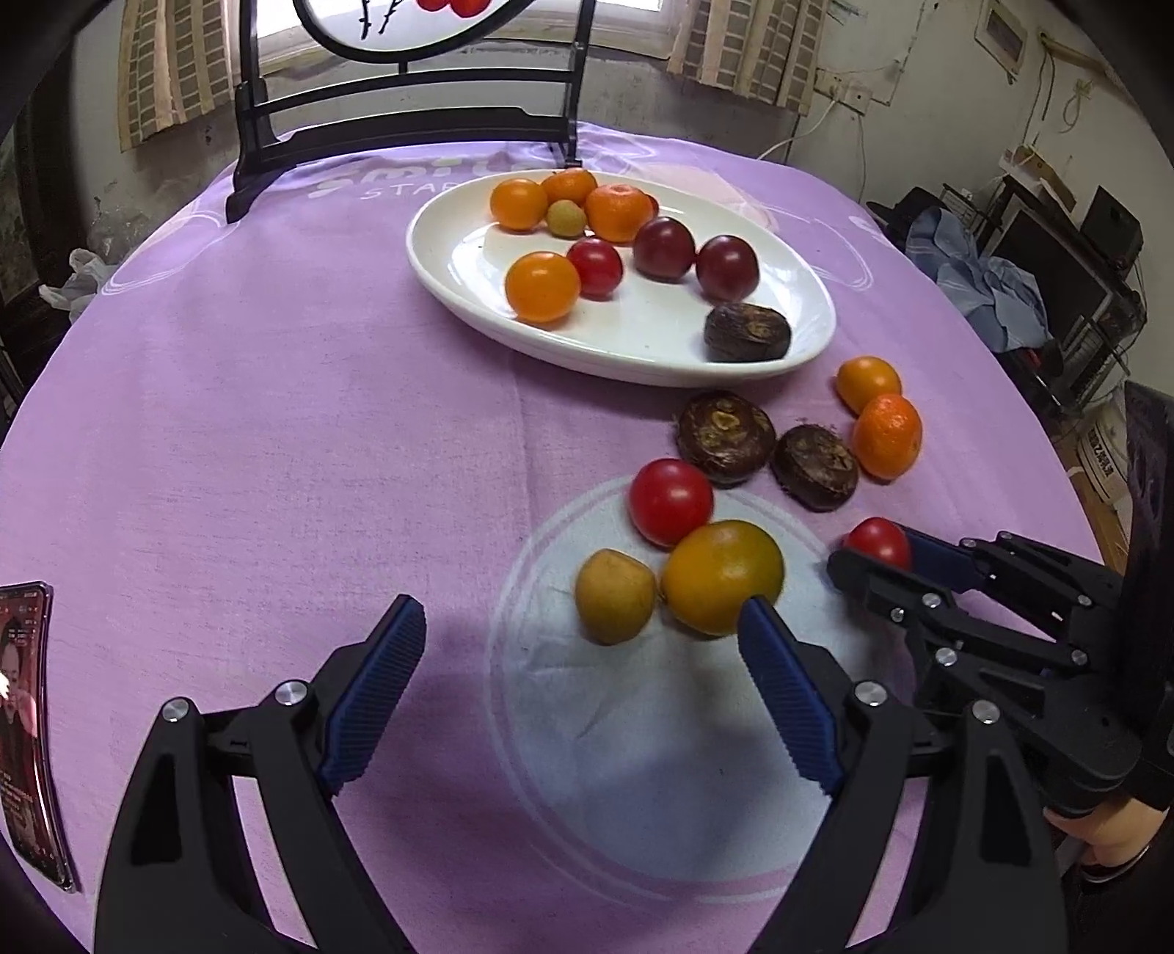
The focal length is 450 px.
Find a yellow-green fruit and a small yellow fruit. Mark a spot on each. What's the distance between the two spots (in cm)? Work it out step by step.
Yellow-green fruit: pixel (723, 577), depth ~ 12.6 cm
Small yellow fruit: pixel (614, 596), depth ~ 13.0 cm
Difference in the image plane ~ 3.3 cm
Depth difference = 13.0 - 12.6 = 0.4 cm
Straight-line distance = sqrt(difference in the image plane**2 + depth difference**2) = sqrt(3.3**2 + 0.4**2) = 3.3 cm
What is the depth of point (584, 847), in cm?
10.2
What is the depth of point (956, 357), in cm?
29.4
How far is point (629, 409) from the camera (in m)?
0.197
